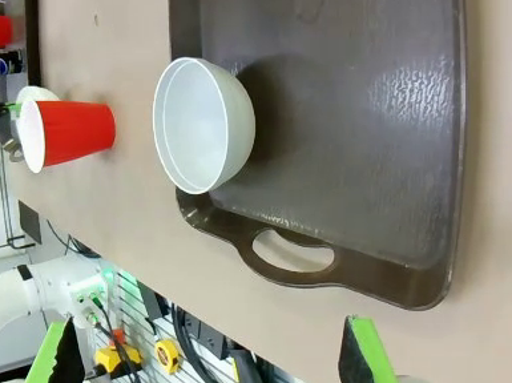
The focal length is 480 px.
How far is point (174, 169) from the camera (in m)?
0.431
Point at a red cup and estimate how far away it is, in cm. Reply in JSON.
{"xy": [59, 132], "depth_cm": 57.2}
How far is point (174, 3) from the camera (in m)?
0.431
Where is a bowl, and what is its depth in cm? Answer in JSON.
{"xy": [204, 120], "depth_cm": 43.9}
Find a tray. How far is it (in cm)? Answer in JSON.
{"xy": [343, 45], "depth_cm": 31.6}
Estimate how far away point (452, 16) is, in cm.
24.6
